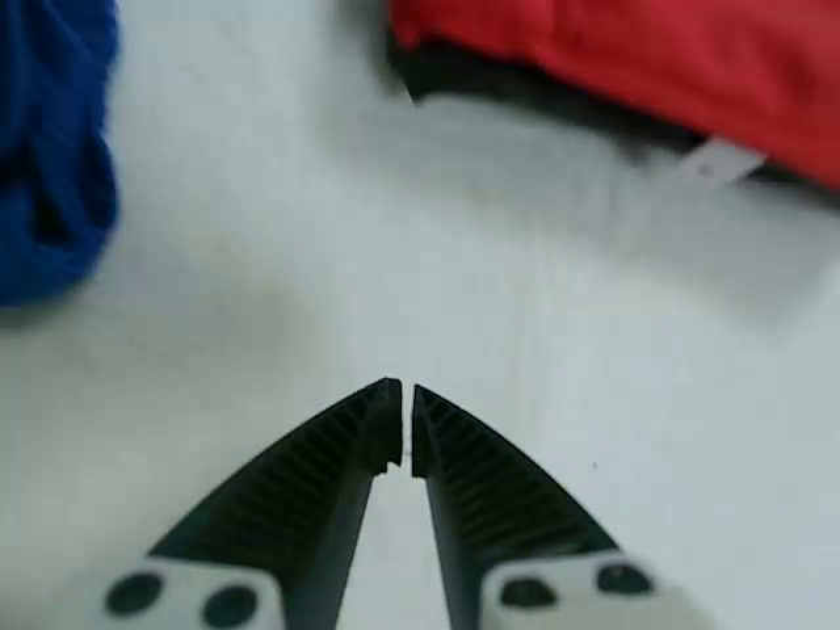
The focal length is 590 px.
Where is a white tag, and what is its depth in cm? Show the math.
Position in the image: (717, 163)
Endpoints: (687, 153), (750, 173)
Size in the image = √((750 − 687)² + (173 − 153)²) = 66 px
Actual size ≈ 1.8 cm
Depth = focal length × actual size ÷ size in the image = 590 × 1.8 ÷ 66 = 16.1 cm
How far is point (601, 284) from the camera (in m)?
0.178
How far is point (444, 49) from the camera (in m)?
0.138
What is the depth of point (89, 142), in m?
0.155
